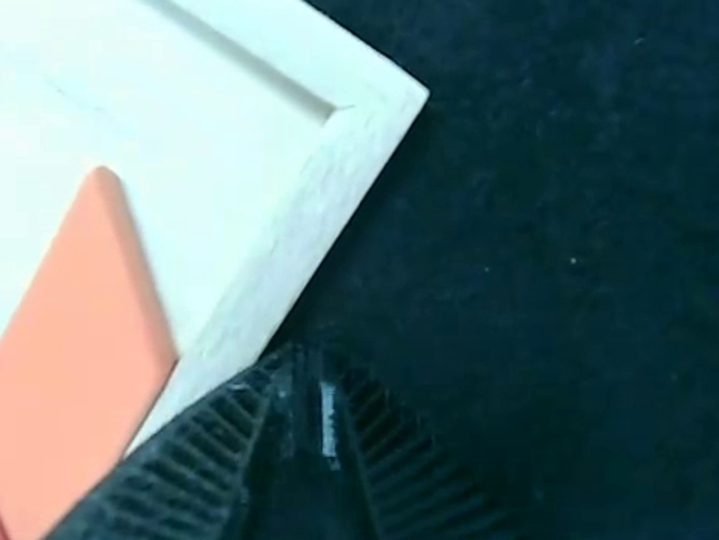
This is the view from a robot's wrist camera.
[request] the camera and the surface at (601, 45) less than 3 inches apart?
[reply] no
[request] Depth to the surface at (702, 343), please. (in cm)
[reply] approx. 12.1 centimeters
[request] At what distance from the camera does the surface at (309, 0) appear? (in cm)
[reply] approx. 10.4 centimeters
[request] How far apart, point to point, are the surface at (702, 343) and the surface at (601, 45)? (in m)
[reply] approx. 0.054 meters
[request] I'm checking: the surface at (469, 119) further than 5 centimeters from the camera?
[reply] yes
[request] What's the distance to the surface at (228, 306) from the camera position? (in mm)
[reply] approx. 114 millimeters
